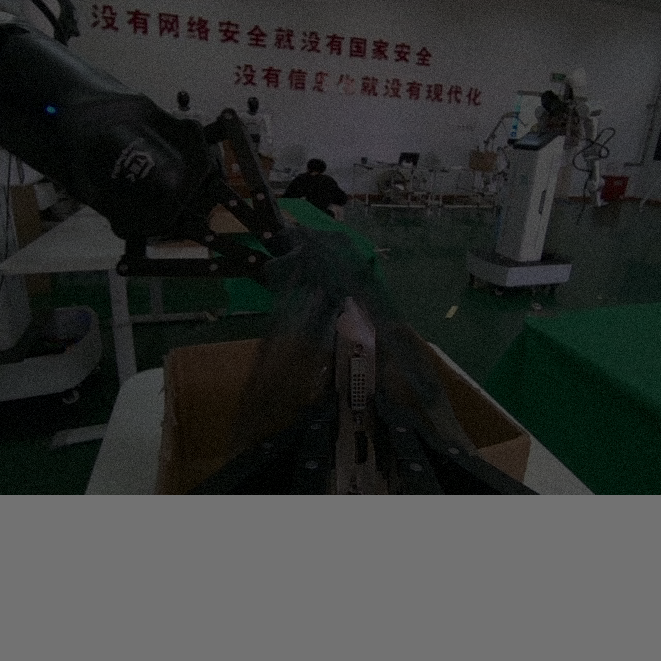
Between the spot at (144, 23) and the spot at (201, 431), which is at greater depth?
The spot at (144, 23)
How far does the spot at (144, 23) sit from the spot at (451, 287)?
About 474 centimeters
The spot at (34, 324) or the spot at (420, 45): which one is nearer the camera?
The spot at (34, 324)
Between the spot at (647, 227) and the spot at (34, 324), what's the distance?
About 675 centimeters
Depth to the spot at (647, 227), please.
About 546 centimeters
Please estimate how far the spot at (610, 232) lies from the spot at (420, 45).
About 352 centimeters
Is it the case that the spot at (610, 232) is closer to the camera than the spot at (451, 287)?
No
